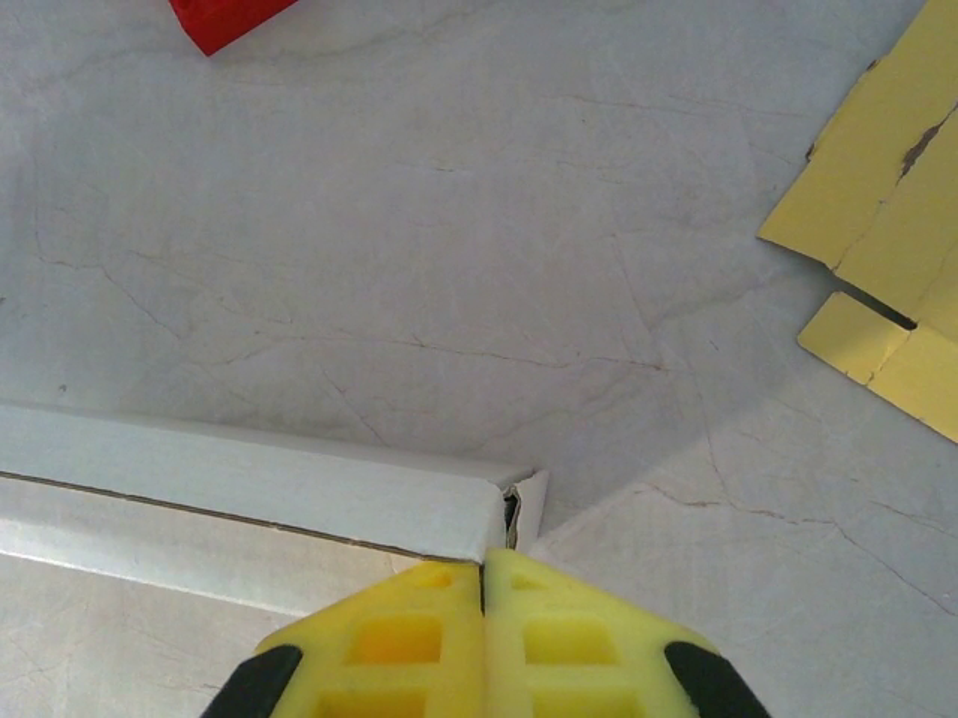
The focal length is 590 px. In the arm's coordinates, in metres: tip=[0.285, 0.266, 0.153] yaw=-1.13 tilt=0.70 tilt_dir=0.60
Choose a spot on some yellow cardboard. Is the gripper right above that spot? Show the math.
Yellow cardboard: at (870, 208)
Spot straight below the gripper: (527, 533)
Gap right in the picture ≈ 0.131 m
Gap up in the picture ≈ 0.116 m
Picture right, in the arm's axes = (cos(yaw), sin(yaw)) = (cos(-1.13), sin(-1.13)) = (0.427, -0.904)
Picture up, in the arm's axes = (-sin(yaw), cos(yaw)) = (0.904, 0.427)
Move = gap right · picture right + gap up · picture up = 0.131 · (0.427, -0.904) + 0.116 · (0.904, 0.427) = (0.161, -0.069) m
Goal = tip + move = (0.285, 0.266) + (0.161, -0.069) = (0.446, 0.197) m
Distance to move = √(0.161² + (-0.069)²) = 0.175 m
Lined up (within 0.02 m)? 0.175 ≥ 0.02, so no
